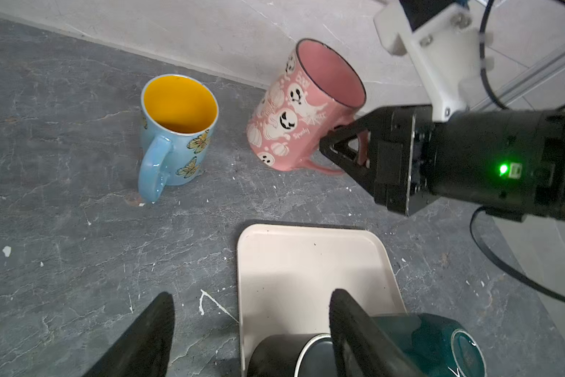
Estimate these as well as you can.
### If the robot visits the pink ghost mug at pixel (314,99) first and then the blue butterfly mug at pixel (178,103), which way does it travel between them, right or left?
(a) right
(b) left
(b)

### If I stand where the camera is, which way do I move my hand to go from the blue butterfly mug at pixel (178,103) to the pink ghost mug at pixel (314,99), right or left?
(a) left
(b) right
(b)

